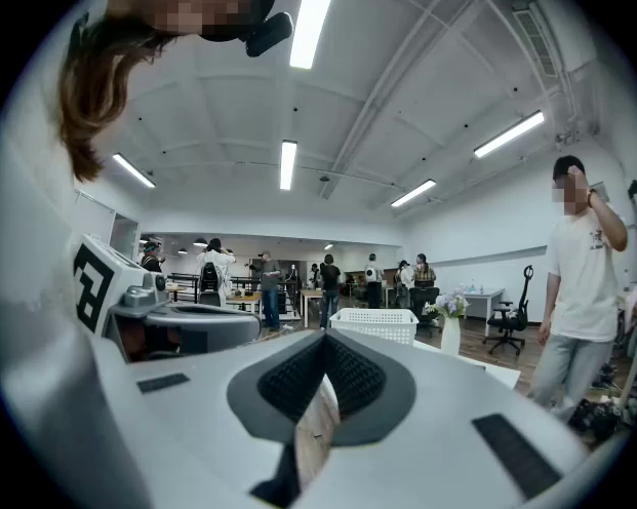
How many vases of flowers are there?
There is one vase of flowers.
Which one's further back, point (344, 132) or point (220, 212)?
It would be point (220, 212).
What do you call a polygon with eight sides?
A polygon with eight sides is called an octagon.
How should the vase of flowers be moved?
Gently, keeping it upright
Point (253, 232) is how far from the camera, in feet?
It's 12.6 feet away.
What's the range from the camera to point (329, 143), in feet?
About 8.4 feet.
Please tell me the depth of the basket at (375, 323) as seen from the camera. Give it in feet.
That's 1.8 feet.
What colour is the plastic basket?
The plastic basket is white.
